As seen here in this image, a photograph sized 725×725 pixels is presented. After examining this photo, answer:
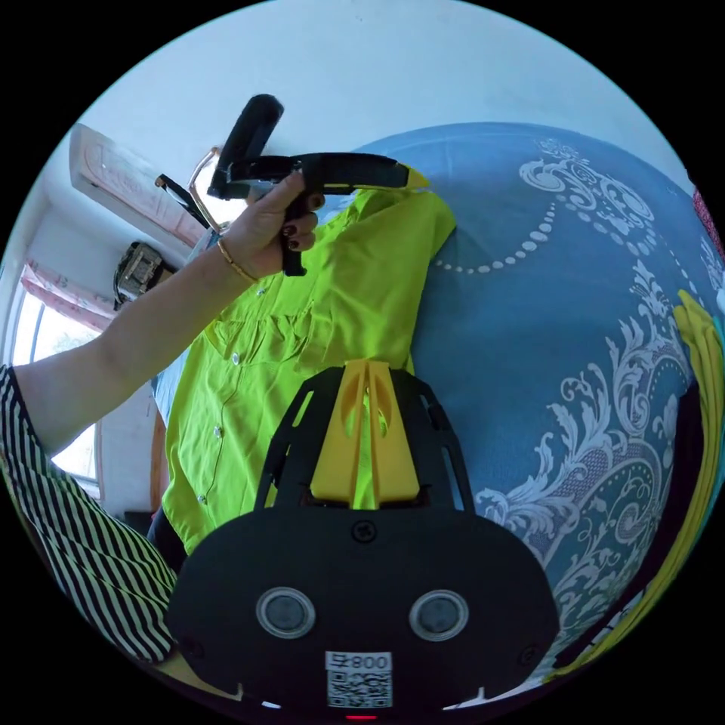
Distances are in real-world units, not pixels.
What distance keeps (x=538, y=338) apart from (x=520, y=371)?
29 mm

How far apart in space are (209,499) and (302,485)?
0.334 metres

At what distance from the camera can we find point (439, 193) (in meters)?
0.208

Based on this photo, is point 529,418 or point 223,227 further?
point 223,227

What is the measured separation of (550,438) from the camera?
0.334 ft

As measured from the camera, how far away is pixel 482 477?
4.61 inches

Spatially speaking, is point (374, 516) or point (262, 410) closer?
point (374, 516)

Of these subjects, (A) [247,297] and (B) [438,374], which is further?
(A) [247,297]

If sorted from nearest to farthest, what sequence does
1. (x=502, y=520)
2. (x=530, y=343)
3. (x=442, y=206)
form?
(x=502, y=520), (x=530, y=343), (x=442, y=206)

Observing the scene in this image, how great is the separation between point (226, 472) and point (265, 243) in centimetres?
29.2

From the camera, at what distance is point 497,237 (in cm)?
15.7

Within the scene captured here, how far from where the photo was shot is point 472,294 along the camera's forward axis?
0.157 m

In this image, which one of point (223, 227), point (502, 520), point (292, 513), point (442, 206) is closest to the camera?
point (292, 513)

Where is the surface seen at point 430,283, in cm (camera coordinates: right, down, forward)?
(5.9, -7.9, 18.0)

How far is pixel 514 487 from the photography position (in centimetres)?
10.4

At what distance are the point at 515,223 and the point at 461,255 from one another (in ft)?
0.246

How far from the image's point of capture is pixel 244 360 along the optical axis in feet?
0.943

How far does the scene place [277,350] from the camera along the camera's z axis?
0.250 m

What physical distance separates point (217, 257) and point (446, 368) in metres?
0.223

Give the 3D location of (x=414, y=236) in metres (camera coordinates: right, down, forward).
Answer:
(0.043, -0.119, 0.164)

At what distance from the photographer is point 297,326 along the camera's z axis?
0.240 metres

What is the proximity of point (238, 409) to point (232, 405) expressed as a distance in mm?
16

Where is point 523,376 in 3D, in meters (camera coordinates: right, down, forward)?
(0.109, 0.005, 0.122)
